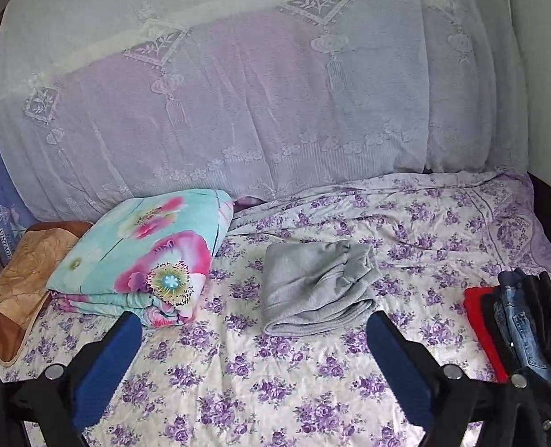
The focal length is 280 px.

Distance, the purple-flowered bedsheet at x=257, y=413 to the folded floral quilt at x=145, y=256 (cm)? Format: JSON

{"result_cm": 40.5}

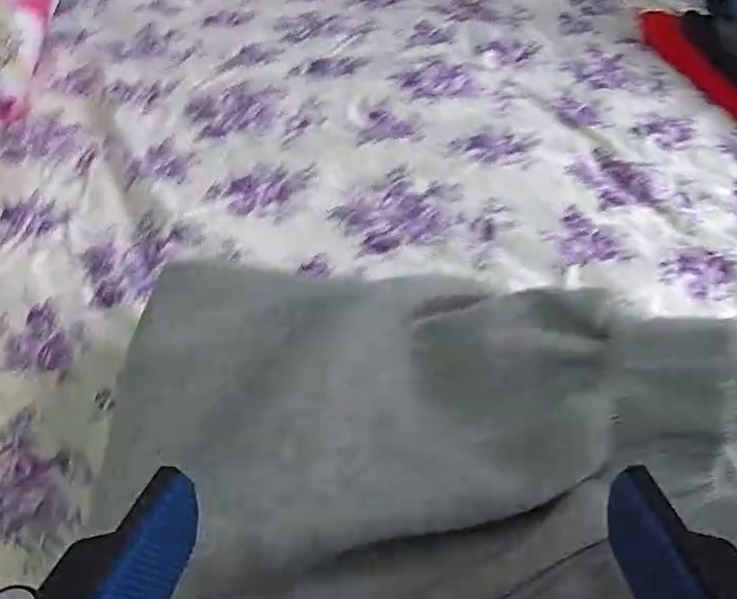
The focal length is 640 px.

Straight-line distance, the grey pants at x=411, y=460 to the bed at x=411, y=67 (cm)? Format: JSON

{"result_cm": 40.8}

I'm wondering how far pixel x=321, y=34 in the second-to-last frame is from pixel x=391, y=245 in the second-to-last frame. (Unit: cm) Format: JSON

{"result_cm": 58.4}

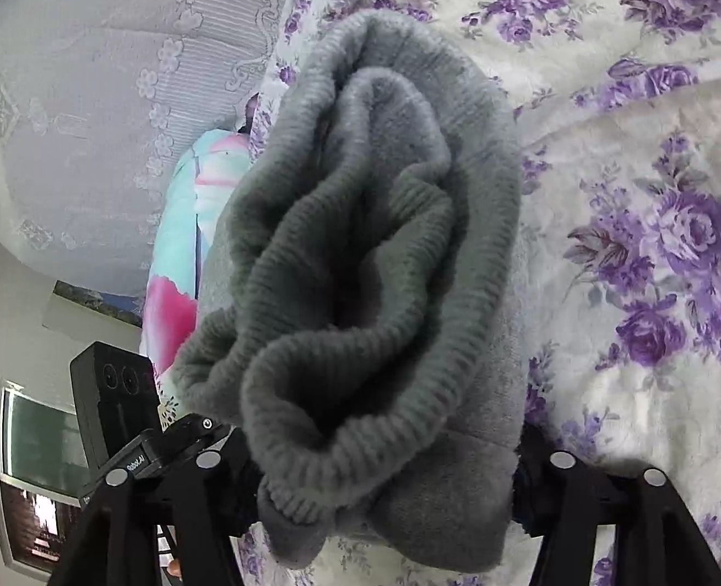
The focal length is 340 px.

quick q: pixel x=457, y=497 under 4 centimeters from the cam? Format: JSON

{"result": false}

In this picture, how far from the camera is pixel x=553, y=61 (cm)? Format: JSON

{"result_cm": 11.1}

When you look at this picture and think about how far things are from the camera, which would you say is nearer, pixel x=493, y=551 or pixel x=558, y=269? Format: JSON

{"result": "pixel x=493, y=551"}

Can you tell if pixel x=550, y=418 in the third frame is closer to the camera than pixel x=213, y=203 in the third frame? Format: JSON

{"result": true}

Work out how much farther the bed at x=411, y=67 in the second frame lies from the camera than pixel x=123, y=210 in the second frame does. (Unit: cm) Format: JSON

{"result_cm": 11.2}

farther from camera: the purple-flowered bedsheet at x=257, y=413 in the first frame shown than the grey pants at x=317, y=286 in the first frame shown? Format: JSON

{"result": false}

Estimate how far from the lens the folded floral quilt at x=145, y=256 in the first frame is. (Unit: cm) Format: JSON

{"result_cm": 56.2}

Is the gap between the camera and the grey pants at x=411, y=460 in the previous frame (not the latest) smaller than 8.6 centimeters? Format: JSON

{"result": false}

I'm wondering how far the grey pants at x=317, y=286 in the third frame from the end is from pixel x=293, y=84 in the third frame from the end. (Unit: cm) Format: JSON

{"result_cm": 51.1}

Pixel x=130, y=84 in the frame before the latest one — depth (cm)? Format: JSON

{"result_cm": 49.3}

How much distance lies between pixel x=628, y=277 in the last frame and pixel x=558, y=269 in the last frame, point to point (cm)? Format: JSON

{"result_cm": 2.7}

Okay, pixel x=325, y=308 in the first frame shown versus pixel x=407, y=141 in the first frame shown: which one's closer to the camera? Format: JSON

{"result": "pixel x=325, y=308 in the first frame shown"}

